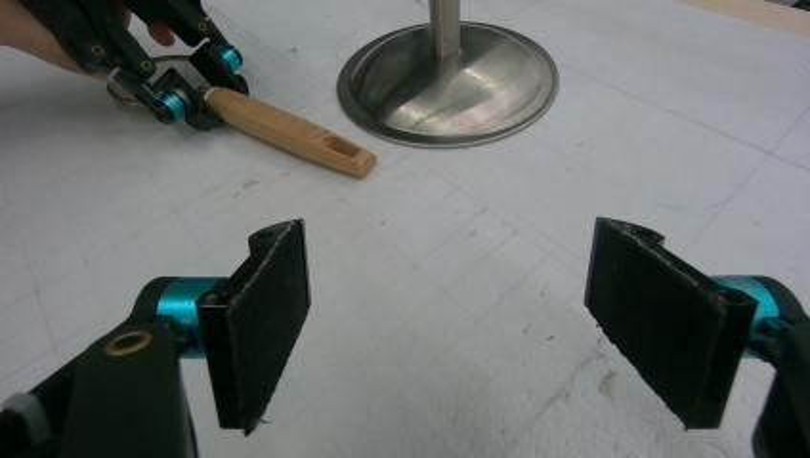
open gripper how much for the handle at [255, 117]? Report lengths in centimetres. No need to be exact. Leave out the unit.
2
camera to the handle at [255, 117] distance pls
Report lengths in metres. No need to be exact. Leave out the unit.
0.24
